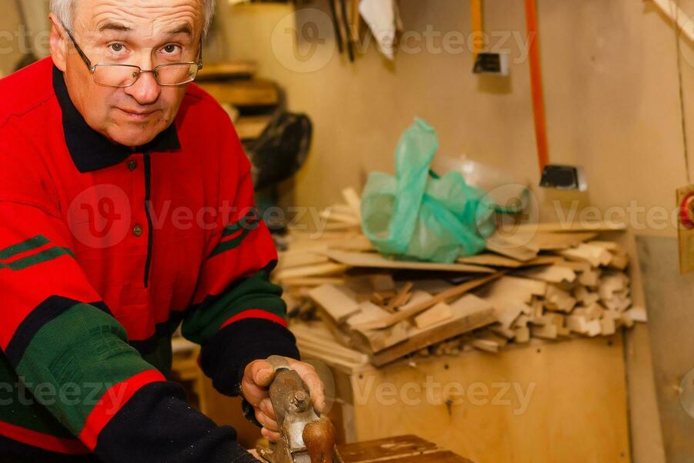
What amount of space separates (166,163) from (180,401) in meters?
0.56

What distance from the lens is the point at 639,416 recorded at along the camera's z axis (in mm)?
3120

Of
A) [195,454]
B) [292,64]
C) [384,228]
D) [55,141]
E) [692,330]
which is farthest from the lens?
[292,64]

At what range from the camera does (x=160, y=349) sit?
2119mm

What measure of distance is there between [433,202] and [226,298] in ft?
3.80

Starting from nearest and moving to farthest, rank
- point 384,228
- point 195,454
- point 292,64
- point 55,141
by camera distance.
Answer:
point 195,454
point 55,141
point 384,228
point 292,64

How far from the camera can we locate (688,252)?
2.65 m

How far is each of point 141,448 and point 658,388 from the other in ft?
6.06

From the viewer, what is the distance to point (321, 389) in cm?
178

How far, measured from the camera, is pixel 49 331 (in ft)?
5.24

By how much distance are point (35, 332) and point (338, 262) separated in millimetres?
1805

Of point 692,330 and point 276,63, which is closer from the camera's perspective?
point 692,330

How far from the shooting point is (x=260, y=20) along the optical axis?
575 cm

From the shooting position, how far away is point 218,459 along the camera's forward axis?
157 centimetres

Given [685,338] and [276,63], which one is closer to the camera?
[685,338]

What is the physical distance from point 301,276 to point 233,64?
7.52 feet

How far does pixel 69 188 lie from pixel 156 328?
1.27 ft

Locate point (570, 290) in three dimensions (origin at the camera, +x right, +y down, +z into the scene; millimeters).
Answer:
(667, 177, 3008)

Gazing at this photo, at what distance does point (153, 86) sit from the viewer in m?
1.80

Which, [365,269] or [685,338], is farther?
[365,269]

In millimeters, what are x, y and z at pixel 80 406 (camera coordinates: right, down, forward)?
(-416, 273, 1572)

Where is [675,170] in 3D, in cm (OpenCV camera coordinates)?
(93, -17, 286)

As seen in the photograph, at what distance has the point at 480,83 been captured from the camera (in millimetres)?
3710
